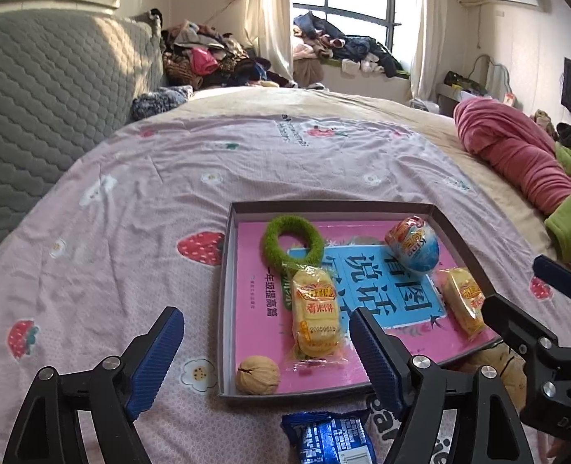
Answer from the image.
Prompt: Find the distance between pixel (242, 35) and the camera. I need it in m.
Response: Around 1.772 m

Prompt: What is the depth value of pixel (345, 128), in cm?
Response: Around 67.0 cm

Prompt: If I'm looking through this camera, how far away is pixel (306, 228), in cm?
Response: Around 29.7 cm

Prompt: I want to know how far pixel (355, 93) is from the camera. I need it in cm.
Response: Around 235.6 cm

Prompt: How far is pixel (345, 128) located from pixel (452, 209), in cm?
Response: Around 40.0 cm

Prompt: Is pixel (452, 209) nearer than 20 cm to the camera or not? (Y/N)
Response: N

